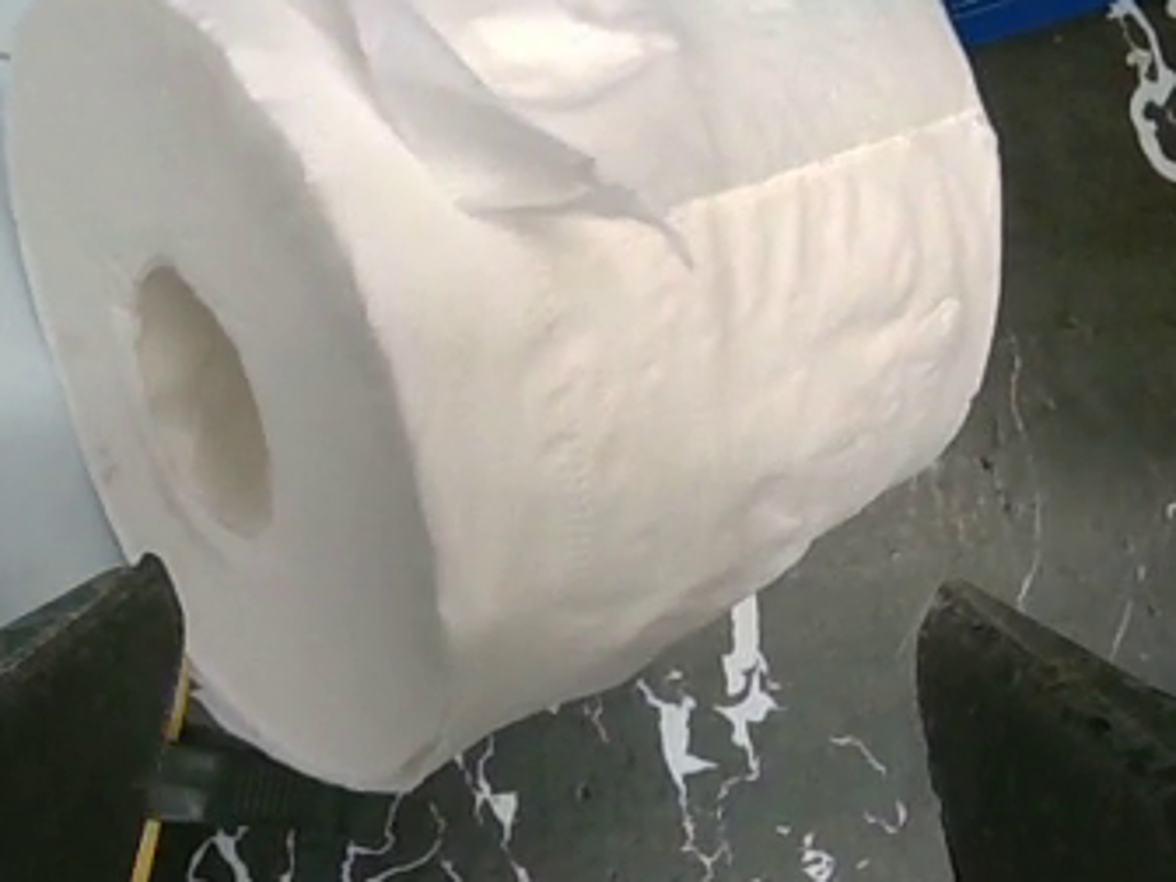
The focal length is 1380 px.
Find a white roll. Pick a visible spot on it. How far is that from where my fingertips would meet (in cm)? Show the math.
Where the fingertips would meet: pixel (538, 618), depth ≈ 14.9 cm
White roll: pixel (516, 257), depth ≈ 14.3 cm
Forward = object depth - fingertip depth = 14.3 - 14.9 = -0.6 cm
Right of the fingertips ≈ -0.2 cm
Down from the fingertips ≈ -3.8 cm
Straight-line distance = √(forward² + right² + down²) = √((-0.6)² + (-0.2)² + (-3.8)²) = 3.9 cm
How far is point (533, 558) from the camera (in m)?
0.149
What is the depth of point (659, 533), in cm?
16.1
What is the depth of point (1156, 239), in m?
0.288
